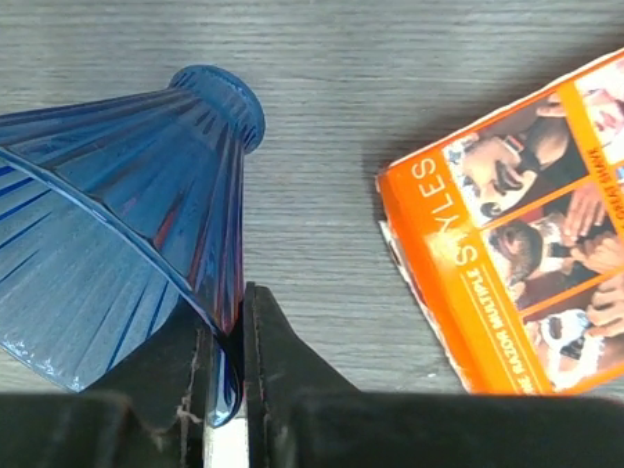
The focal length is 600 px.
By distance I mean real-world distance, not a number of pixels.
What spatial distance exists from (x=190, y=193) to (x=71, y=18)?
0.134 m

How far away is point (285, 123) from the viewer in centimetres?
22.1

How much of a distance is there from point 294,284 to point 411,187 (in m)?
0.059

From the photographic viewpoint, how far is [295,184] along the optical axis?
0.225 metres

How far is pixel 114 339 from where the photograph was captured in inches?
6.22

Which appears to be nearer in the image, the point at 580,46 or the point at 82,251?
the point at 82,251

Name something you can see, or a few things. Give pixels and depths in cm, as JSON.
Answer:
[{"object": "blue ribbed dripper", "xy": [68, 227], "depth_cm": 15.5}]

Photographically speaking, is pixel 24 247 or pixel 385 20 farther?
pixel 385 20

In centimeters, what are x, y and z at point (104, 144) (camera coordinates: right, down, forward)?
(-4.1, -1.8, 11.4)

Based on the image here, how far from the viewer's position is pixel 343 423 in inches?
1.33

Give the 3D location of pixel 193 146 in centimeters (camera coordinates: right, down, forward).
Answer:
(-2.7, -2.0, 13.2)

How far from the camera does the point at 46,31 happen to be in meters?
0.212

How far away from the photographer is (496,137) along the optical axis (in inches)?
7.90

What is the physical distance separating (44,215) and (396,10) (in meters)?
0.142

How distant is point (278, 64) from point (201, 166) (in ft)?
0.335

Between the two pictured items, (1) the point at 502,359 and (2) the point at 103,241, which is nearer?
(2) the point at 103,241

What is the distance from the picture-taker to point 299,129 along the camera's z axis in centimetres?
22.2

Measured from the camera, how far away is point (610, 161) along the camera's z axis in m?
0.204
